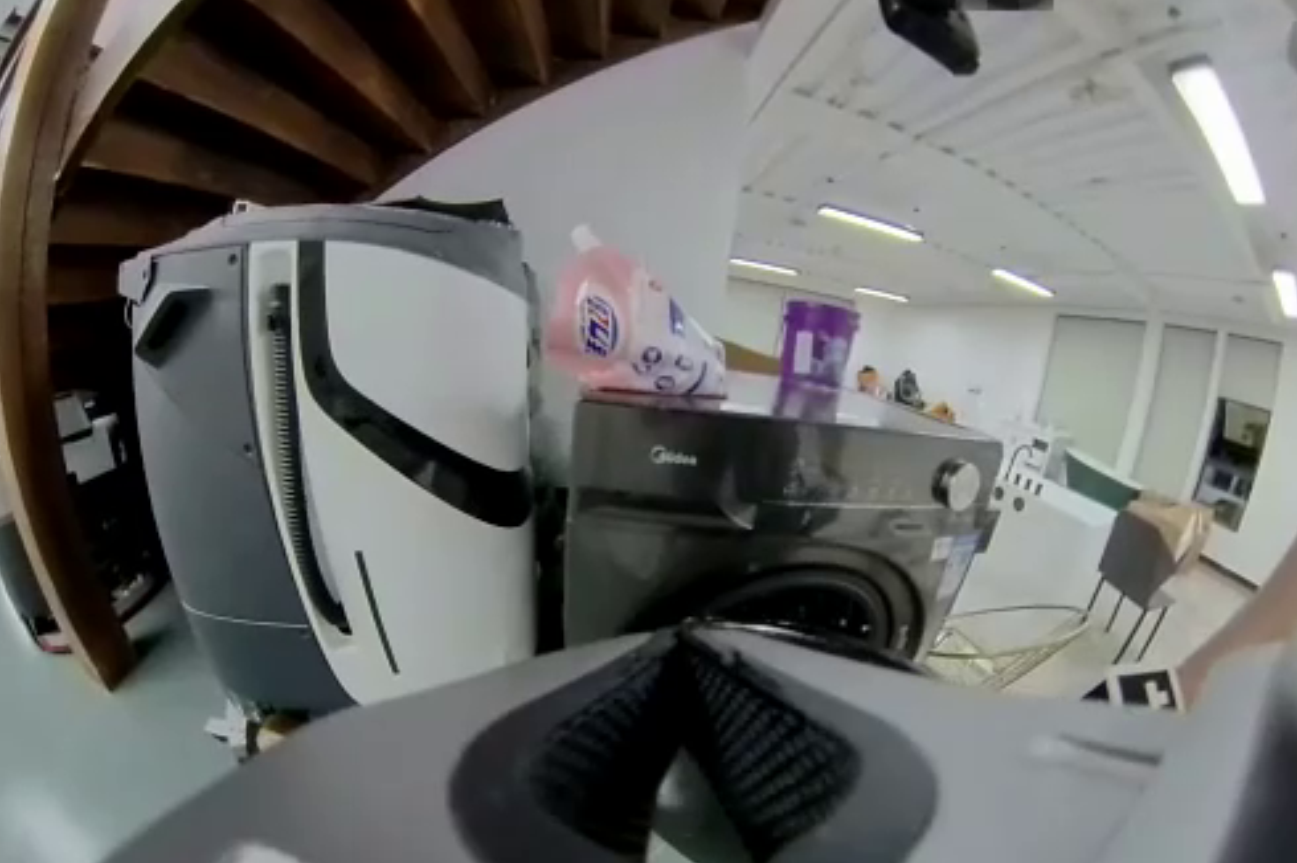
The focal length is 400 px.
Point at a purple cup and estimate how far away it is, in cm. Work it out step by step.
Location: (816, 340)
Edge pixels: (782, 342), (851, 349)
Apparent size = sqrt((851 - 782)^2 + (349 - 342)^2) = 69 px
Actual size: about 14.2 cm
Distance from the camera = focal length * actual size / apparent size = 400 * 14.2 / 69 = 82.3 cm
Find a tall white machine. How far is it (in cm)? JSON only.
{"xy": [382, 459], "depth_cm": 47.0}
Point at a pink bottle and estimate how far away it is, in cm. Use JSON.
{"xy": [620, 311], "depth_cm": 39.5}
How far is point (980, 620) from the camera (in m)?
1.229
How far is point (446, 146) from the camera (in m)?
1.313
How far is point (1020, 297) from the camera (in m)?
4.581
